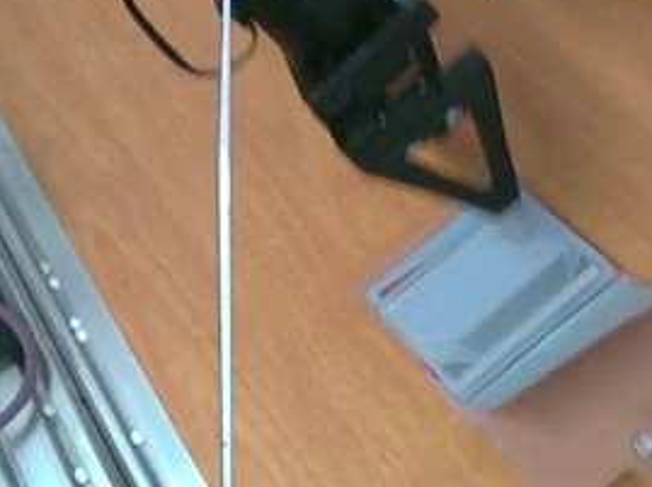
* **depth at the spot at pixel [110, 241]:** 54 cm.
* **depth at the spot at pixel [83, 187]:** 56 cm.
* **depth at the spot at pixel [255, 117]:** 55 cm.
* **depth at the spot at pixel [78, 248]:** 54 cm.
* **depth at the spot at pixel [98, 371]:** 50 cm.
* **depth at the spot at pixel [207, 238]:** 52 cm.
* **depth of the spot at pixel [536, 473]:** 41 cm.
